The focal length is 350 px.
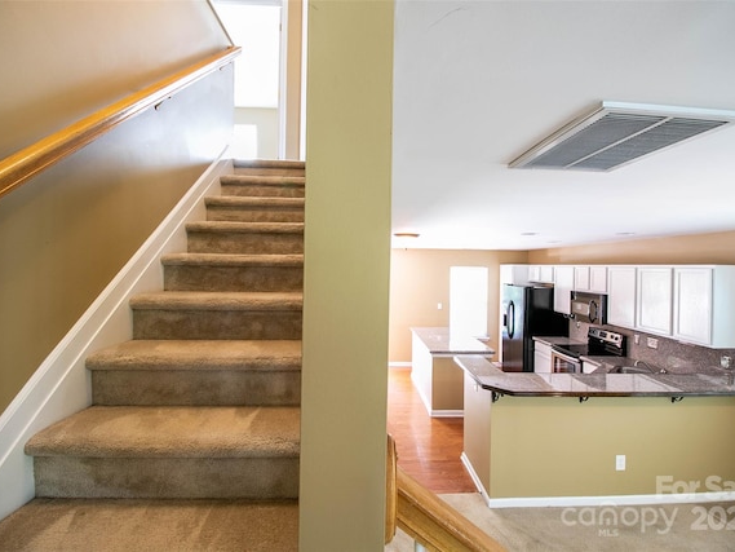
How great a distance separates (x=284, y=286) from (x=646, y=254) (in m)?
4.61

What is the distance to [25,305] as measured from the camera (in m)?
1.05

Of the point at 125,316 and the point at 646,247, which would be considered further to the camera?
the point at 646,247

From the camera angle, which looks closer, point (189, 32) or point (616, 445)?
point (189, 32)

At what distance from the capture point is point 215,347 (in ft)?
4.38

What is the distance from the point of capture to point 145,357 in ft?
4.00

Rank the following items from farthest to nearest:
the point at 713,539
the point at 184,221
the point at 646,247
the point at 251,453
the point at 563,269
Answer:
the point at 563,269, the point at 646,247, the point at 713,539, the point at 184,221, the point at 251,453

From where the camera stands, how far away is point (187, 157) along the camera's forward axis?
208 cm

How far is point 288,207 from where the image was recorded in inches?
83.1

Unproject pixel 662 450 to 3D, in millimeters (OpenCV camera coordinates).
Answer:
(2579, 1524, 3015)

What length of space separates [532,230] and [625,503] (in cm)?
267

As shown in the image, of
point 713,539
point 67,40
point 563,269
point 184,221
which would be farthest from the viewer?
point 563,269

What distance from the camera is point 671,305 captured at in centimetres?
342

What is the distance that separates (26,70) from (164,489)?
1258 mm

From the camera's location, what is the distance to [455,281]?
733 centimetres

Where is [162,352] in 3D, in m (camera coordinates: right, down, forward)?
(-0.73, 0.27, 1.27)

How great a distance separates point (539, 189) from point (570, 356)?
3573mm

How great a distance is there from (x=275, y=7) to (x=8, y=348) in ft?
13.5

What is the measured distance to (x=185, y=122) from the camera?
6.73 feet

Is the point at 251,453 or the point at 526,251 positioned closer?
the point at 251,453

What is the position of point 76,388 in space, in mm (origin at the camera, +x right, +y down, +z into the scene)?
(-954, 369, 1182)

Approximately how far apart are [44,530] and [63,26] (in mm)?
1479

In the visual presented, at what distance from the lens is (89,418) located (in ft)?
3.71
